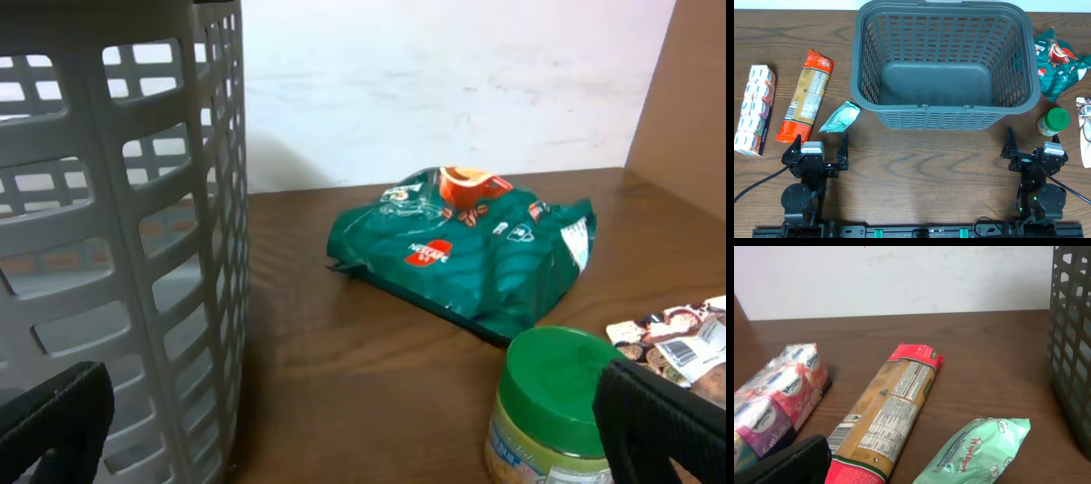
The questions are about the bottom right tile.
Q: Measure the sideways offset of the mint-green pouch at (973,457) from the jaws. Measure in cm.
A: 2.4 centimetres to the right.
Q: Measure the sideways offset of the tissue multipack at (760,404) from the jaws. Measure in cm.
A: 20.7 centimetres to the left.
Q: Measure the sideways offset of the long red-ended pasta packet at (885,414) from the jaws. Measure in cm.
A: 7.4 centimetres to the left.
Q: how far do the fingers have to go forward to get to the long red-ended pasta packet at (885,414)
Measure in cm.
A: That'd be 16.6 centimetres.
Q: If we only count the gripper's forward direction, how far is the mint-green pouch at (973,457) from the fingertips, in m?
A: Roughly 0.091 metres ahead of the tips.
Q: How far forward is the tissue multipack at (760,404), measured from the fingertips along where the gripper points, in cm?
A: 15.0 centimetres along the approach axis.
